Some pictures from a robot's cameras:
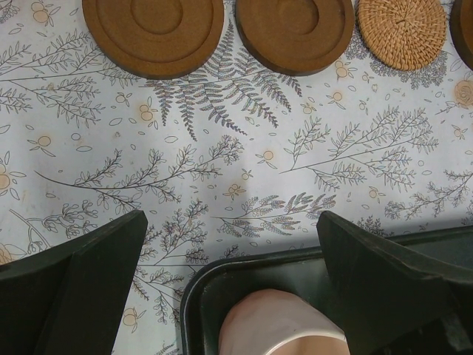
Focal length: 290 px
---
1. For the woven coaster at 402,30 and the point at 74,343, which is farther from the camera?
The woven coaster at 402,30.
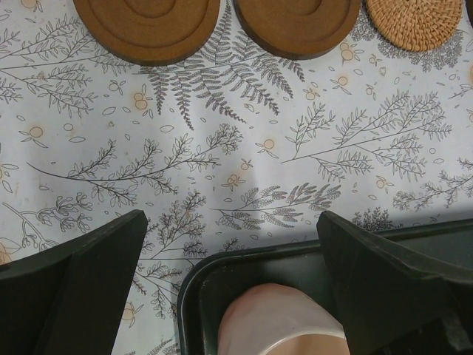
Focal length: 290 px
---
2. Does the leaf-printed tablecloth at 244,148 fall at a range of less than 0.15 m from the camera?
No.
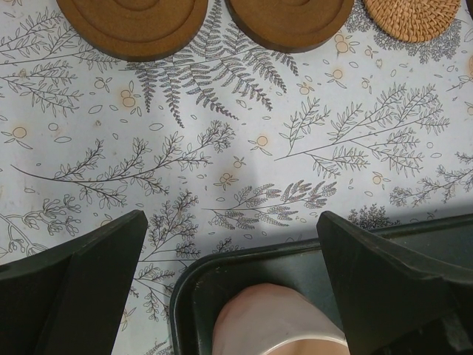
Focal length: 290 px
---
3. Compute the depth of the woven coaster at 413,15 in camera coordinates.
0.249 m.
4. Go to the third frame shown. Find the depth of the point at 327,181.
0.241 m.
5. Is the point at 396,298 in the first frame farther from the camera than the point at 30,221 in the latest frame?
No.
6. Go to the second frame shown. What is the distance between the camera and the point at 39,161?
0.210 m.
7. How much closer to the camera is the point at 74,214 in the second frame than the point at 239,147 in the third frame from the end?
0.033 m.
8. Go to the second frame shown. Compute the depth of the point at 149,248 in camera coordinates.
0.221 m.
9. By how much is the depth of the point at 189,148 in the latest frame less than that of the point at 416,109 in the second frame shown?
0.040 m.
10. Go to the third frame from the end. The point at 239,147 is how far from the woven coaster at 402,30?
0.200 m.
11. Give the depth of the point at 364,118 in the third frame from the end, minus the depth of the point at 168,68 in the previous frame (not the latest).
0.043 m.
